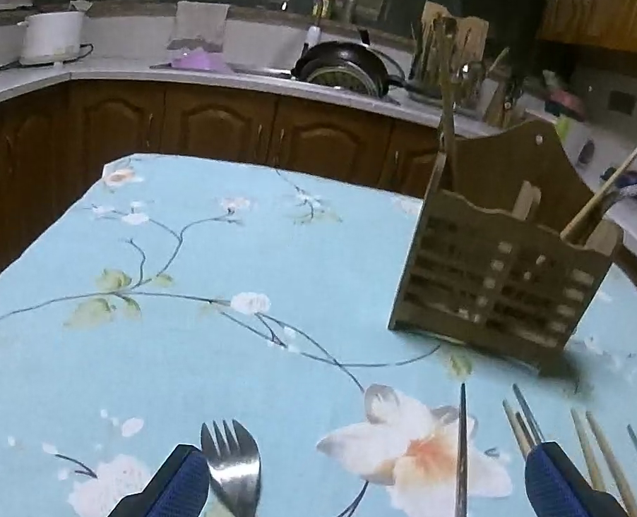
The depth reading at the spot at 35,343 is 11 in.
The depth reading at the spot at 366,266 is 18 in.
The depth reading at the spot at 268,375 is 11 in.
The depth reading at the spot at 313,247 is 18 in.
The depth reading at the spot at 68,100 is 49 in.
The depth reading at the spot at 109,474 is 8 in.
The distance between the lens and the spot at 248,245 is 18 in.
